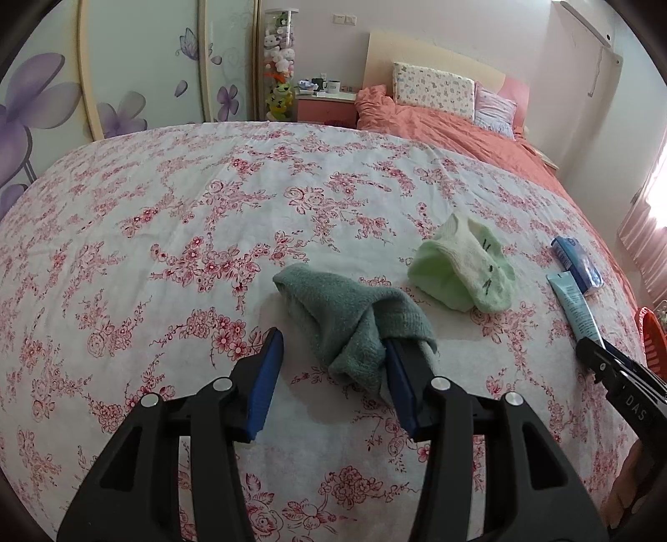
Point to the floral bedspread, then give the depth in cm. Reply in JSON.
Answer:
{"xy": [167, 250], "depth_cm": 16.0}

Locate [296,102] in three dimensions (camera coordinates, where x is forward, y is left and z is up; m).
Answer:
(1.619, 0.271, 1.275)

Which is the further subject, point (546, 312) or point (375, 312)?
point (546, 312)

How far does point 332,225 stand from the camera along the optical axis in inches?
7.52

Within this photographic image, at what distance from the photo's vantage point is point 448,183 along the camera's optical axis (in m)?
0.259

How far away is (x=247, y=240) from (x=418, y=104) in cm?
191.3

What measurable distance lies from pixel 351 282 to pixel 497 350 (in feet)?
0.358

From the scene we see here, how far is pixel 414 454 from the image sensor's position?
0.315 ft

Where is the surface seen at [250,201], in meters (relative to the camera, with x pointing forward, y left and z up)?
(0.202, 0.068, 0.059)

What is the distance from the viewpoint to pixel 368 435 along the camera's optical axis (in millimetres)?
102

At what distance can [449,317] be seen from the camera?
0.149 meters

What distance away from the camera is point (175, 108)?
0.898 m

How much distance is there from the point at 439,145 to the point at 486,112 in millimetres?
1102

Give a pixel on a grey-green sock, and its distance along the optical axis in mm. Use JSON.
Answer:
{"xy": [354, 321], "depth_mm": 105}

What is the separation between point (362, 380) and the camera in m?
0.102

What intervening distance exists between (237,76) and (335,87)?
2.464 feet

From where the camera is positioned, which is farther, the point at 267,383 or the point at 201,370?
the point at 201,370

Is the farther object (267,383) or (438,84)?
(438,84)

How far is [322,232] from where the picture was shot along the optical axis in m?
0.185
